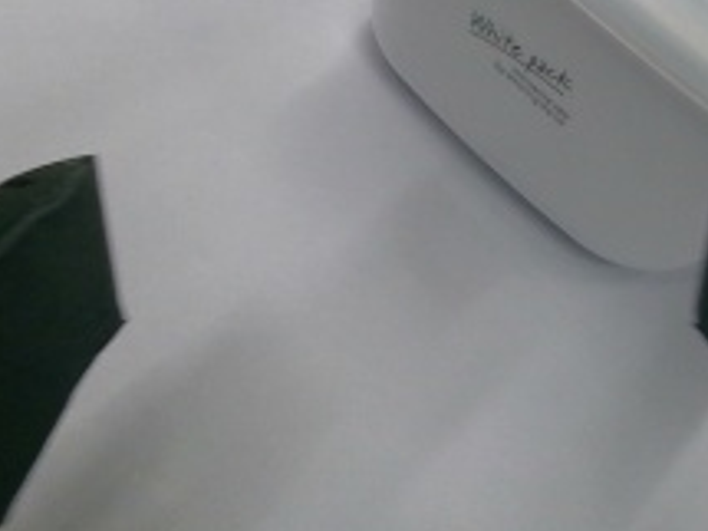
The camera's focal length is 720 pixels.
> Along the viewing direction, how far away is the box at (699, 24)?
4.6 inches
> What distance separates pixel (311, 239) from the camera?
5.9 inches
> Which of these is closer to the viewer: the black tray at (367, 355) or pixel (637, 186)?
Can't see any black tray
> Where along the depth axis is pixel (462, 212), counting from the camera?
6.5 inches
